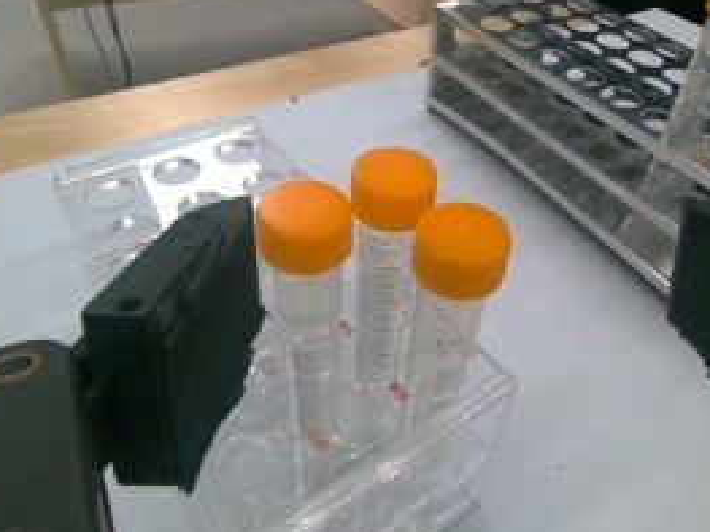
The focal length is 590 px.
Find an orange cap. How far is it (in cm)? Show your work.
Position in the image: (462, 244)
Edge pixels: (461, 203), (461, 298)
Size in the image = 298 − 203 = 95 px
Physical size ≈ 2.1 cm
Depth = focal length × physical size ÷ size in the image = 590 × 2.1 ÷ 95 = 13.0 cm
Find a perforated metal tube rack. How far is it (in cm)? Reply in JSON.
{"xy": [554, 74], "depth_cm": 29.1}
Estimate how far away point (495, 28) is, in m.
0.329
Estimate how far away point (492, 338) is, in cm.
25.7
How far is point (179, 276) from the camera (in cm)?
7.3
